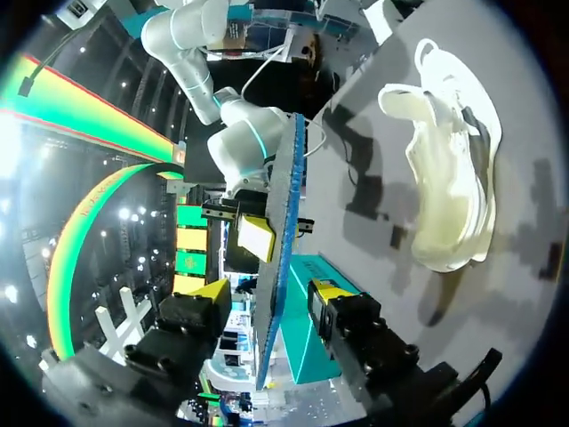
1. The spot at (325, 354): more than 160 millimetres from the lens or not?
yes
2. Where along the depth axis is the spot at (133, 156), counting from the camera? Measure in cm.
414.2 centimetres
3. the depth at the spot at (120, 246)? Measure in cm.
394.9 centimetres
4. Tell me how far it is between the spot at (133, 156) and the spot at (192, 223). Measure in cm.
345.0 centimetres
